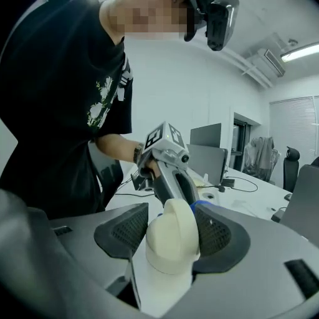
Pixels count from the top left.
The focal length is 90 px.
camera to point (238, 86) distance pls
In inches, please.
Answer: ~50.2 in
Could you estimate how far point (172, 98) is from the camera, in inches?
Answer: ~51.2 in
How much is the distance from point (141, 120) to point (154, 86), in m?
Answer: ~0.590 m
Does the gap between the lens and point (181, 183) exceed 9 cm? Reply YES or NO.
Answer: YES
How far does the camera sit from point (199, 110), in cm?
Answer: ~136.1 cm
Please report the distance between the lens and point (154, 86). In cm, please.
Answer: ~124.7 cm
